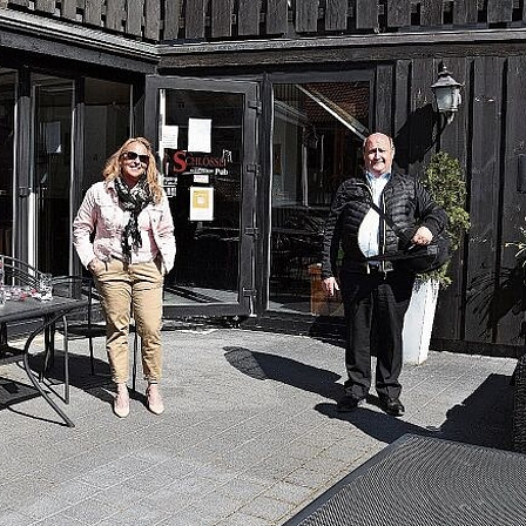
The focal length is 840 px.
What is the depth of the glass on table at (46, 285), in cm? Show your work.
Opposite edges: (45, 273), (45, 301)
Physical size: about 16.7 cm
Size in pixels = 301 - 273 = 28 px
Depth = focal length * physical size / size in pixels = 840 * 16.7 / 28 = 501.0 cm
